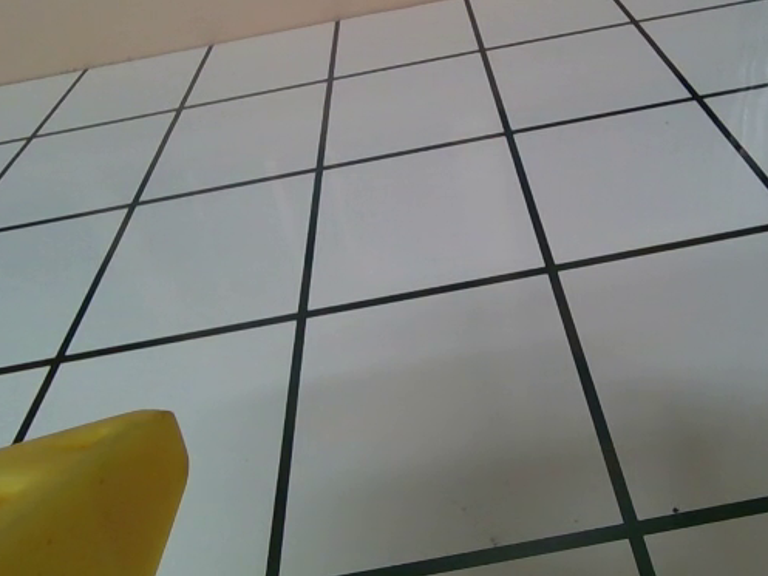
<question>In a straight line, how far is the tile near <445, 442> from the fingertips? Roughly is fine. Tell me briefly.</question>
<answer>10 centimetres from the fingertips.</answer>
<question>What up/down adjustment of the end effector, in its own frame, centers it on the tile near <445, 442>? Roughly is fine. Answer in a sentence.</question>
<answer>Go 8 centimetres down.</answer>
